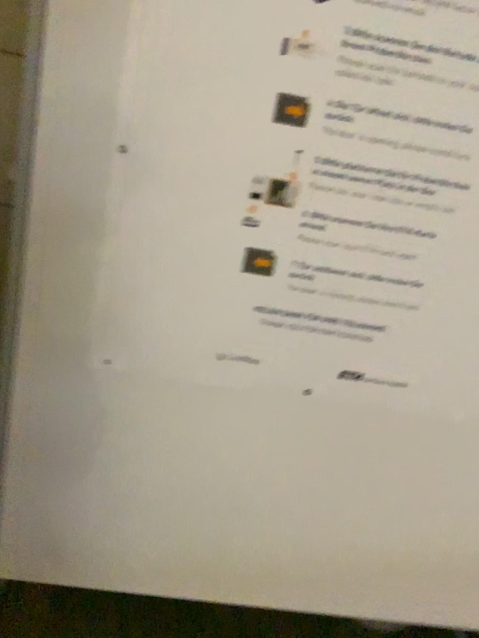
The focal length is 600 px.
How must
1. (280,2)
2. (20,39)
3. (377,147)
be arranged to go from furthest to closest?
1. (20,39)
2. (377,147)
3. (280,2)

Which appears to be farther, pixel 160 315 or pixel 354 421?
pixel 354 421

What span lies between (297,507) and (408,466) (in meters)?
0.26

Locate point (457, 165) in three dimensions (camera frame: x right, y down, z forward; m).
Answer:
(0.41, -0.29, 1.15)

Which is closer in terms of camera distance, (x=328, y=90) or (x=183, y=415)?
(x=328, y=90)

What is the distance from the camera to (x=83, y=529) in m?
1.34

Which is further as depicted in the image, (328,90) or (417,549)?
(417,549)

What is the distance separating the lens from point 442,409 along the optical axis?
130 centimetres

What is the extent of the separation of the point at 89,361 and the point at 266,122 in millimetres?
582

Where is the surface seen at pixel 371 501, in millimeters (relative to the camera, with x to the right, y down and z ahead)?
(295, 408, 1367)

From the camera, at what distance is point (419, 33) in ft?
3.46

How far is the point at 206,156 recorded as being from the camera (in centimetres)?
110

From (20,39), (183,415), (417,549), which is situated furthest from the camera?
(20,39)

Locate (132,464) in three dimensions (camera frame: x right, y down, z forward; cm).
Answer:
(-23, 31, 130)

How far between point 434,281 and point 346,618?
96 centimetres

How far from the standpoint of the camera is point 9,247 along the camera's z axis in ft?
3.74

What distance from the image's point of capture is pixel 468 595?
1.48 meters

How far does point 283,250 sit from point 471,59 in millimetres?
486

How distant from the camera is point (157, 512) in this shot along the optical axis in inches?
52.7

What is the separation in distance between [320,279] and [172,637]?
3.20 ft

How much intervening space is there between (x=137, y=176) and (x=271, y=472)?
2.26ft

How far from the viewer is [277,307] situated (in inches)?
47.2

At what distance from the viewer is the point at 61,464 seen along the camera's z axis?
50.6 inches
